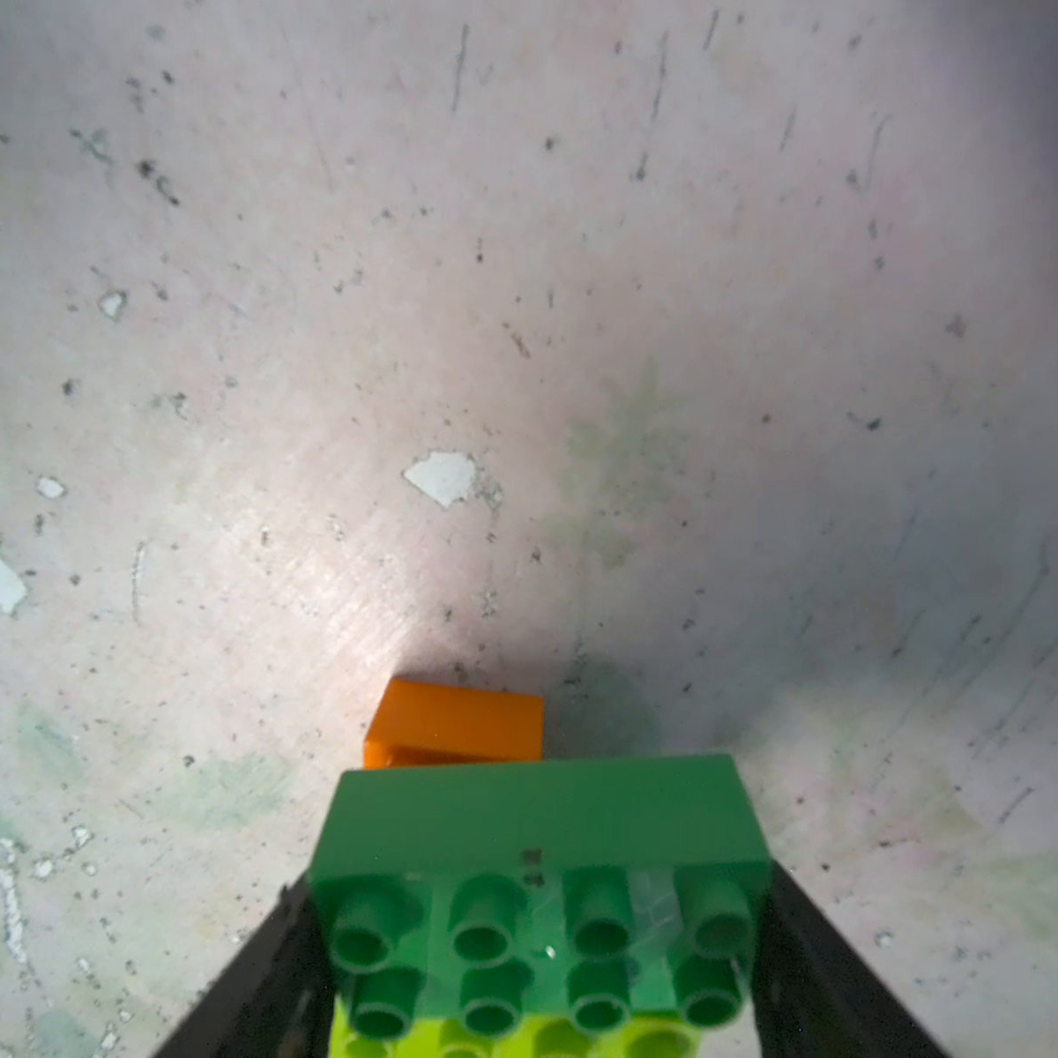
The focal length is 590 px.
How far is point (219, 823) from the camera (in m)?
0.14
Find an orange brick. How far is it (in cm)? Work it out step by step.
Location: (438, 725)
Endpoints: (371, 724), (542, 724)
Span in the image = 542 - 371 = 171 px
Actual span ~ 3.3 cm
Distance from the camera = focal length * actual span / span in the image = 590 * 3.3 / 171 = 11.4 cm
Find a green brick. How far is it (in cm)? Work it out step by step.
Location: (555, 887)
Endpoints: (318, 907), (767, 891)
Span in the image = sqrt((767 - 318)**2 + (907 - 891)**2) = 449 px
Actual span ~ 6.1 cm
Distance from the camera = focal length * actual span / span in the image = 590 * 6.1 / 449 = 8.0 cm
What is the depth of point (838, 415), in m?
0.10
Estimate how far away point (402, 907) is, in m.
0.08
